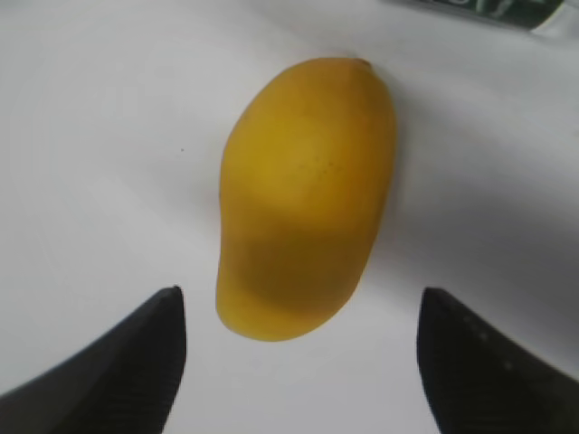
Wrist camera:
A grasp on the mango requires a jaw opening of about 6.3 centimeters.
The span of the mango along its longest direction is 10.5 centimeters.
